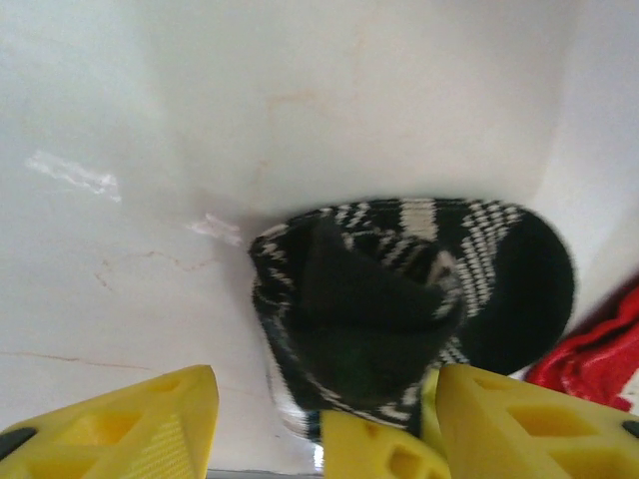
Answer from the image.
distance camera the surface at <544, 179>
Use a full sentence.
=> From the lens, the surface at <544, 179> is about 148 mm away.
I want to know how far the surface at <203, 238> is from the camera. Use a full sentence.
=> The surface at <203, 238> has a depth from the camera of 122 mm.
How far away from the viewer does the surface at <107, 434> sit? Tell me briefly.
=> The surface at <107, 434> sits 72 mm from the camera.
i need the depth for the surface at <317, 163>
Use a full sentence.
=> In camera coordinates, the surface at <317, 163> has a depth of 119 mm.
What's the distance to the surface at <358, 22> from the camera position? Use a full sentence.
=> Measured from the camera, the surface at <358, 22> is 101 mm away.
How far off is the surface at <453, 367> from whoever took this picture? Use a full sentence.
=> The camera is separated from the surface at <453, 367> by 86 mm.
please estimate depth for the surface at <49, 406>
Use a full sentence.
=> As far as I can tell, the surface at <49, 406> is 140 mm from the camera.
